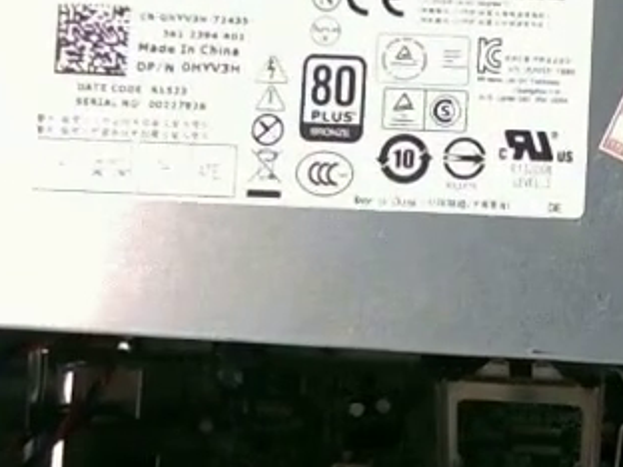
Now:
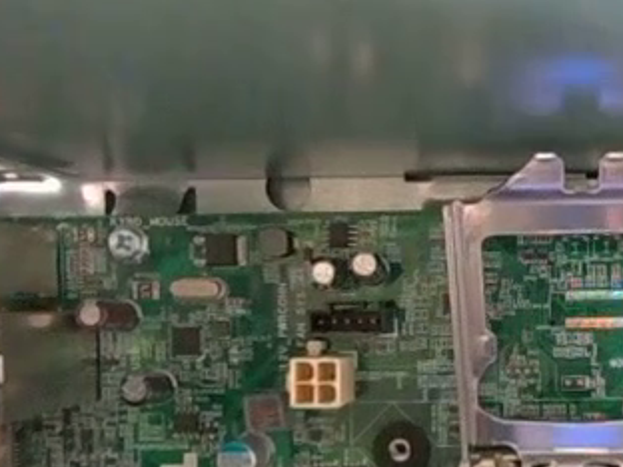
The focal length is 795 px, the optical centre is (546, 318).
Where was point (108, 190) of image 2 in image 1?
[216, 341]
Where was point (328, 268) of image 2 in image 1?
[360, 406]
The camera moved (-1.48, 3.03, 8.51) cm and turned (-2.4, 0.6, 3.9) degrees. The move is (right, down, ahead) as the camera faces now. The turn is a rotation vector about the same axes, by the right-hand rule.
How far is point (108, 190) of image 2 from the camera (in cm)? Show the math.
Match in image 1: (216, 341)
Lens distortion: small
Corrected for the turn = (216, 341) rotated by (2.4, -0.6, -3.9) degrees = (208, 330)
Shift in y = 330 − 190 = 140 px
Pixels from centre = 330 − 318 = 12 px
Depth = (focal length × move down − pixels from centre × move ahead) ÷ shift = (795 × 3.03 − 12 × 8.51) ÷ 140 = (2408.85 − 102.12) ÷ 140 = 2306.73 ÷ 140 = 16.5 cm
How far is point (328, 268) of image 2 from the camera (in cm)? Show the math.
Match in image 1: (360, 406)
Lens distortion: small
Corrected for the turn = (360, 406) rotated by (2.4, -0.6, -3.9) degrees = (357, 385)
Shift in y = 385 − 268 = 117 px
Pixels from centre = 385 − 318 = 67 px
Depth = (focal length × move down − pixels from centre × move ahead) ÷ shift = (795 × 3.03 − 67 × 8.51) ÷ 117 = (2408.85 − 570.17) ÷ 117 = 1838.68 ÷ 117 = 15.7 cm
